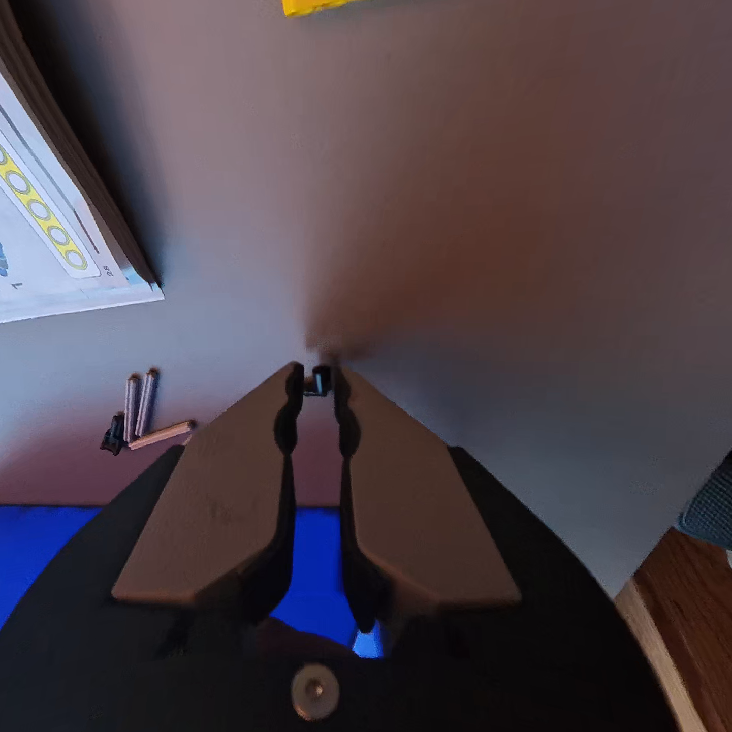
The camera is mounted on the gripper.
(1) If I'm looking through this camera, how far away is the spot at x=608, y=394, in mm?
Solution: That's 160 mm.
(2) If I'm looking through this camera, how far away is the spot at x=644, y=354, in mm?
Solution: The camera is 152 mm from the spot at x=644, y=354.
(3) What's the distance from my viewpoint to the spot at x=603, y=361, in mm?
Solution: Roughly 154 mm.
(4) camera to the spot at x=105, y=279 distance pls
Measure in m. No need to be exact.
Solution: Roughly 0.13 m from the viewpoint.
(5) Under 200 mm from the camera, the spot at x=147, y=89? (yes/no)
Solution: Yes
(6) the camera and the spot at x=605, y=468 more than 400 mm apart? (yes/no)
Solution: No
